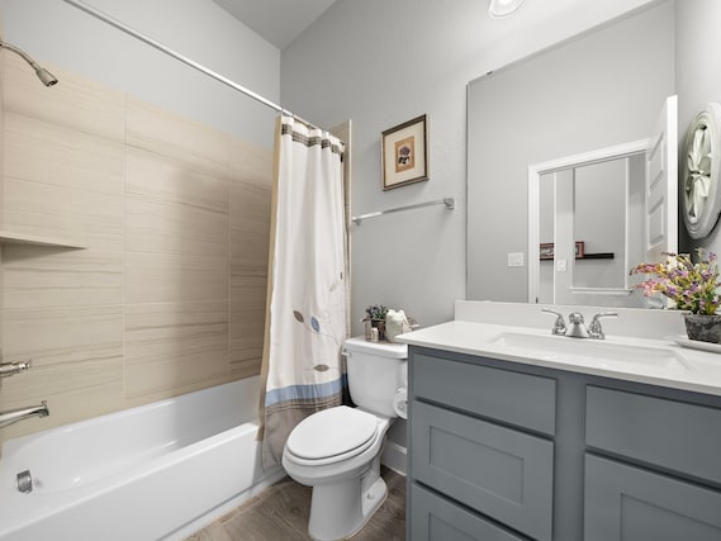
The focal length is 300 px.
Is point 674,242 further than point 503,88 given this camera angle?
No

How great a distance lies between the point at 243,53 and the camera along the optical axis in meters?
2.15

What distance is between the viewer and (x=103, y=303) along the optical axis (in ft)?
5.02

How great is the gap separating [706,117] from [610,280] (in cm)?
56

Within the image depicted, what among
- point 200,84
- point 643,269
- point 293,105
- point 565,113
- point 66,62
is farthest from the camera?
point 293,105

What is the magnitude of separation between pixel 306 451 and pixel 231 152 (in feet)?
6.14

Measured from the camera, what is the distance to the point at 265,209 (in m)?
2.24

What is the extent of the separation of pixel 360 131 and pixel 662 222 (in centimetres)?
151

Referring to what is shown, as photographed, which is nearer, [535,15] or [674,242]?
[674,242]

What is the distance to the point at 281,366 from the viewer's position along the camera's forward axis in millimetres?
1544

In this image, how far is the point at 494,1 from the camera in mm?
1223

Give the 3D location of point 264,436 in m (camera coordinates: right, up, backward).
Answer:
(-0.47, -0.81, -1.48)

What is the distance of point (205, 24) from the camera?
194cm

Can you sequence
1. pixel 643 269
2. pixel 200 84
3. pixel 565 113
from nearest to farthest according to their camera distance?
pixel 643 269, pixel 565 113, pixel 200 84

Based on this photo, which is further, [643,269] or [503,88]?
[503,88]

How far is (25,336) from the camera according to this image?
52.2 inches

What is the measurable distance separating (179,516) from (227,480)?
0.20 metres

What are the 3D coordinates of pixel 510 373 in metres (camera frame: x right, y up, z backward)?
(0.40, -0.28, -0.81)

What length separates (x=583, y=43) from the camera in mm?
1142

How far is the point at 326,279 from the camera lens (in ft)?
5.49

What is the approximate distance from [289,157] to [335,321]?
91 centimetres

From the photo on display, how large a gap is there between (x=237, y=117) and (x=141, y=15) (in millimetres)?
654

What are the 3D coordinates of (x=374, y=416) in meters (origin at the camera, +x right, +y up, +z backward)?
(0.07, -0.70, -1.46)
